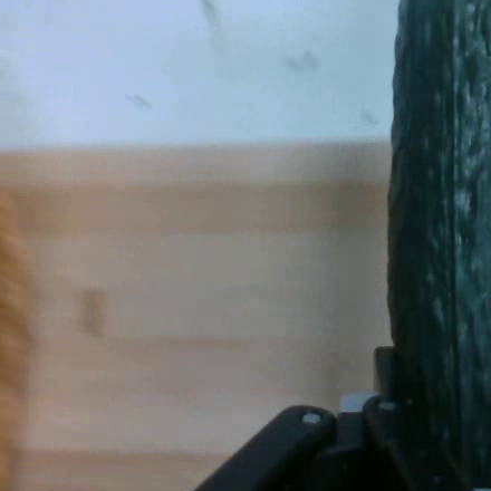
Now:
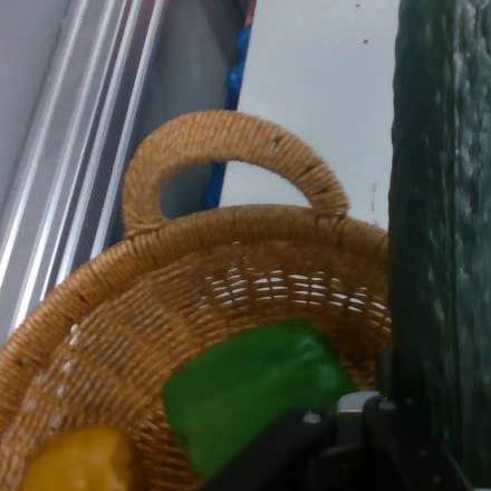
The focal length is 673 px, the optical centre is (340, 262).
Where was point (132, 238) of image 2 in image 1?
out of view
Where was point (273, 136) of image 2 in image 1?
out of view
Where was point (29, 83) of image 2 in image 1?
out of view
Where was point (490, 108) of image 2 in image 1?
moved
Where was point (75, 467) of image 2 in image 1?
out of view
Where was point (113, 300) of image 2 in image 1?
out of view
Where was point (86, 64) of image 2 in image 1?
out of view
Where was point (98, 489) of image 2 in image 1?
out of view
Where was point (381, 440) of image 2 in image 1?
on the gripper
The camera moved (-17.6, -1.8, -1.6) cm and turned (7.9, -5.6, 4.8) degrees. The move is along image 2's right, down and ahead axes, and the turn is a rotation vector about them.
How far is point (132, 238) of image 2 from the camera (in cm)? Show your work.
Same point in image 1: out of view, so can't triangulate
Depth by eye ~ 32.2 cm
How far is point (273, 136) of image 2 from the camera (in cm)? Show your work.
Same point in image 1: out of view, so can't triangulate
Depth by eye ~ 28.2 cm
